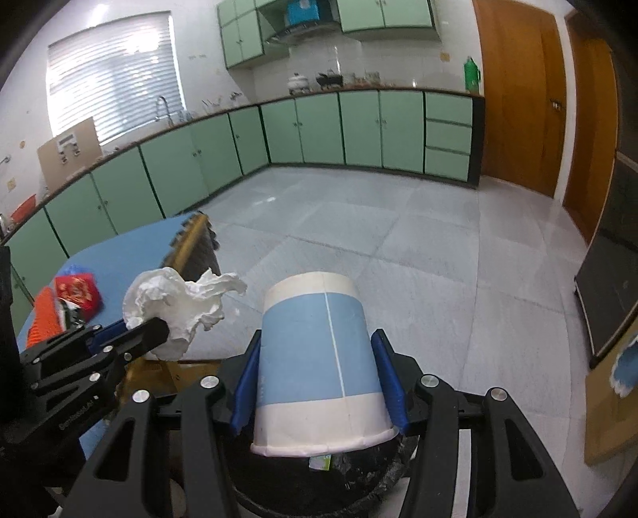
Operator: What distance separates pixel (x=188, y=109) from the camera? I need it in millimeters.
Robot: 1886
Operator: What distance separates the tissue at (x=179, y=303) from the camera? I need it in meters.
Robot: 0.145
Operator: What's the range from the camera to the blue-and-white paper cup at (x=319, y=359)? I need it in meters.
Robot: 0.085
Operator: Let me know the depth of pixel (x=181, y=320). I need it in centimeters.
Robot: 14.6
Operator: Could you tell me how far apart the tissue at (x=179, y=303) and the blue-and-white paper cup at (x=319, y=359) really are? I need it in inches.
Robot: 4.4
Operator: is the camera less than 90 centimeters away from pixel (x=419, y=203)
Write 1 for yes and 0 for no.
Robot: 0
